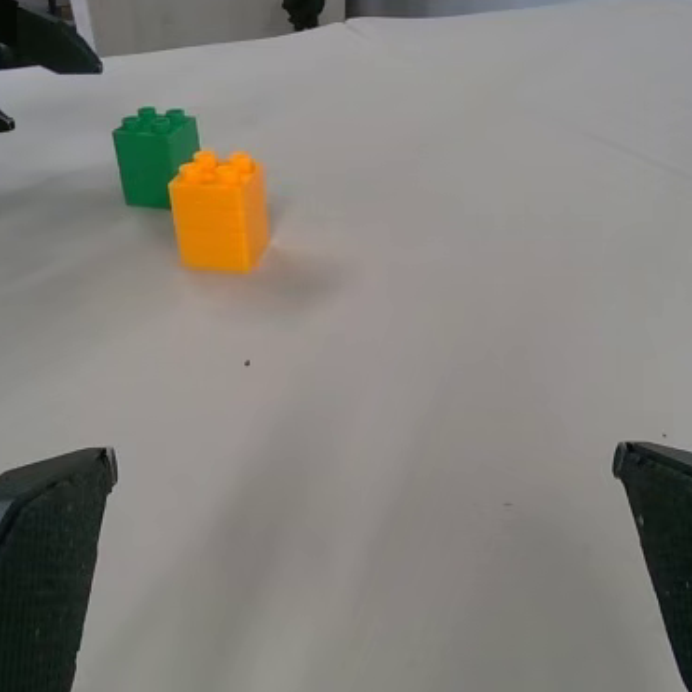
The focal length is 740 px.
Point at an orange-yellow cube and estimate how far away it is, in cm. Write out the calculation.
Position in the image: (219, 196)
Endpoints: (219, 161), (219, 269)
Size in pixels = 269 − 161 = 108 px
True size ≈ 4.5 cm
Distance = focal length × true size / size in pixels = 740 × 4.5 / 108 = 30.8 cm
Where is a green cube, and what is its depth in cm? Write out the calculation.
Position in the image: (155, 142)
Endpoints: (156, 110), (156, 207)
Size in pixels = 207 − 110 = 97 px
True size ≈ 4.7 cm
Distance = focal length × true size / size in pixels = 740 × 4.7 / 97 = 35.9 cm
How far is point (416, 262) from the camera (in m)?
0.33
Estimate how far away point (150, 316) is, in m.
0.29
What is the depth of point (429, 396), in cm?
24.5
